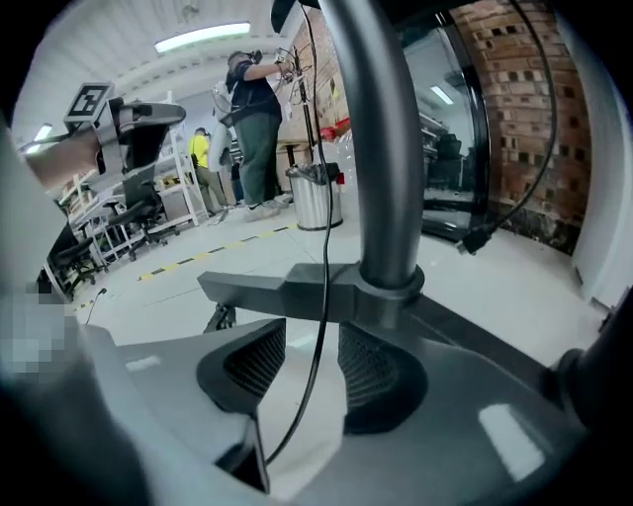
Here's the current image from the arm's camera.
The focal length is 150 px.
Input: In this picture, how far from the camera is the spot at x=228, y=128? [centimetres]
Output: ~89.7 cm.
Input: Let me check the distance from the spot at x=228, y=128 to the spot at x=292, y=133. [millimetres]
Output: ~1475 mm.
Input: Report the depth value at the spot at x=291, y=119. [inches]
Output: ~73.0 in.
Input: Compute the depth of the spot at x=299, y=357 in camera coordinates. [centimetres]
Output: ~20.0 cm.
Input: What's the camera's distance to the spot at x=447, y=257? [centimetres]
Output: ~33.1 cm.
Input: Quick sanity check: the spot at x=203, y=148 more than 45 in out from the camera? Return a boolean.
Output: True
